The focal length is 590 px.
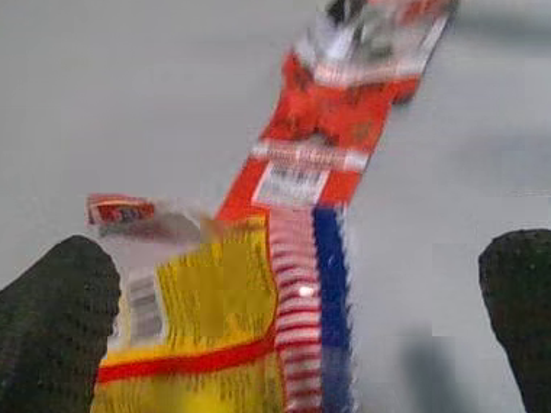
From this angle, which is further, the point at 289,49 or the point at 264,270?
the point at 289,49

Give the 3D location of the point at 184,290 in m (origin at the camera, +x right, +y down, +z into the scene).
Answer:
(-0.032, 0.029, 0.202)

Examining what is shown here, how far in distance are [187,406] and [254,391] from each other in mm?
23

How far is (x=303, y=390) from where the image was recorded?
0.163 metres

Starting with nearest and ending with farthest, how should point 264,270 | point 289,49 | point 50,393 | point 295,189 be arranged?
1. point 50,393
2. point 264,270
3. point 295,189
4. point 289,49

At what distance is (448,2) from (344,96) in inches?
2.93

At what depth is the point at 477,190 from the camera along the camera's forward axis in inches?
8.32

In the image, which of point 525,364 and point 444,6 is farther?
point 444,6

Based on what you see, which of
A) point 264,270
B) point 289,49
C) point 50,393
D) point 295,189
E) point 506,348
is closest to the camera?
point 50,393

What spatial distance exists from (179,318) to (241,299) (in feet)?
0.084

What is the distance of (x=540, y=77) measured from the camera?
23.6 centimetres

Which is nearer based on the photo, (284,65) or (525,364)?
(525,364)

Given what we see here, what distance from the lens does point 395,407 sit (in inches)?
6.58

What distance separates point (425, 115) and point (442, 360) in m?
0.110

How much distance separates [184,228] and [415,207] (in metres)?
0.088

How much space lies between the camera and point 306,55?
282mm

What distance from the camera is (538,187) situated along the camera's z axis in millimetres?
204

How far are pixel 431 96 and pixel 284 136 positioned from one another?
63mm

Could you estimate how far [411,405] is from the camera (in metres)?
0.166

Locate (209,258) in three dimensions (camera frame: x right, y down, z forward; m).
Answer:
(-0.023, 0.018, 0.201)

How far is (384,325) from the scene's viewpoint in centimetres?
18.7

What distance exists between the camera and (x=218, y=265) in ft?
0.648

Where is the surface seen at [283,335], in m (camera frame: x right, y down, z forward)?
(0.002, 0.038, 0.174)
